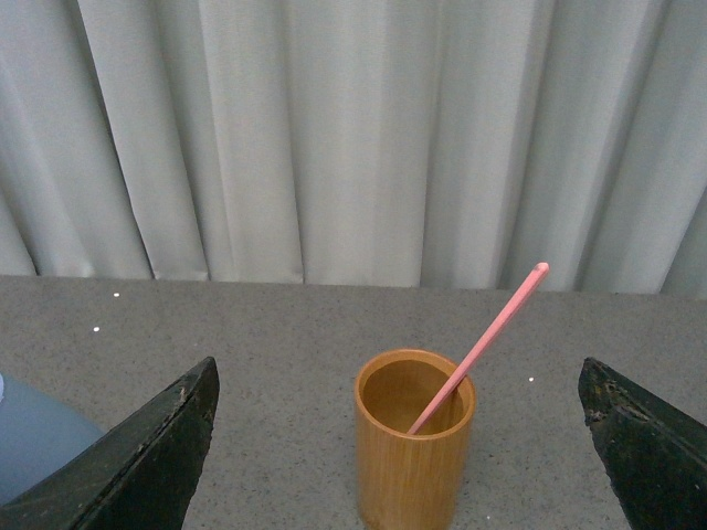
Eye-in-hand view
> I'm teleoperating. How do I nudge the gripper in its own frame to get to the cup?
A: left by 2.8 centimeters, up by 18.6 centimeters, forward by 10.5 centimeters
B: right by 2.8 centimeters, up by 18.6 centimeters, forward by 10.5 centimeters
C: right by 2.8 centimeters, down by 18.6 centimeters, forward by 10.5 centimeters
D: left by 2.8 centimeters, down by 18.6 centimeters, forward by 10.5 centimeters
C
